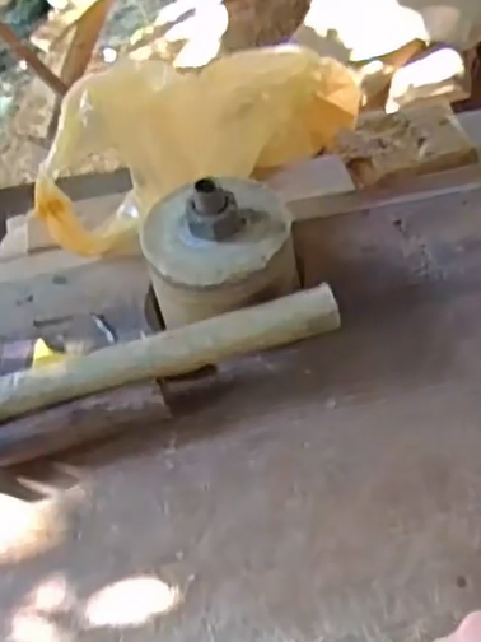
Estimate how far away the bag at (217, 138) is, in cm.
62.9
